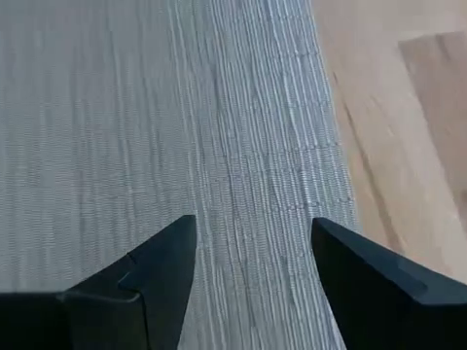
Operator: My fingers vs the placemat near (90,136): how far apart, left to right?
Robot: Maybe 8.4 cm to the left.
